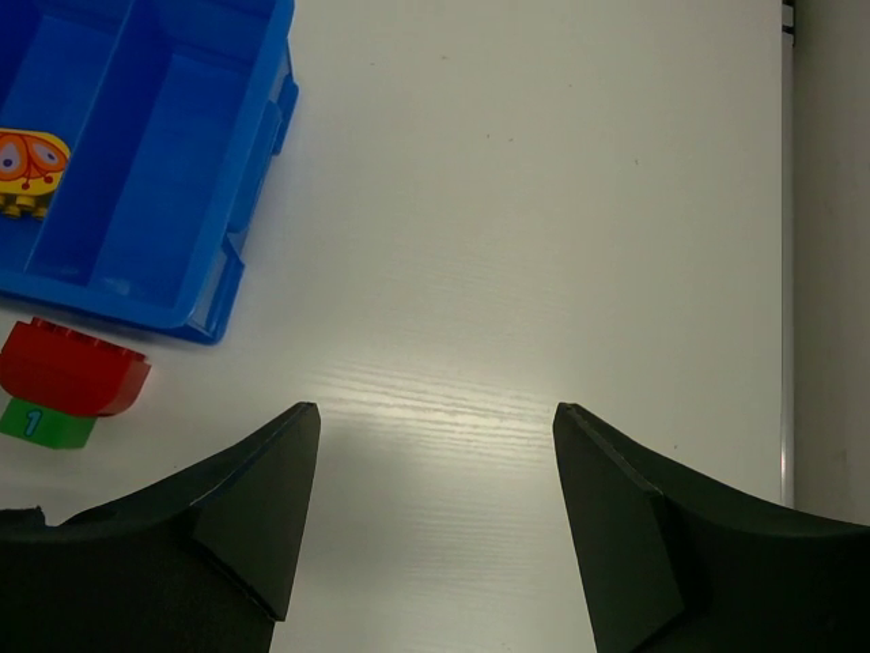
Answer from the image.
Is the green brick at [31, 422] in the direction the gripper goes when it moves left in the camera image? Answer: Yes
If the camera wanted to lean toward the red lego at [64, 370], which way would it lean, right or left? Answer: Left
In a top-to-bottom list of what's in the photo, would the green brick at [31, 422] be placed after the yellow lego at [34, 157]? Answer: Yes
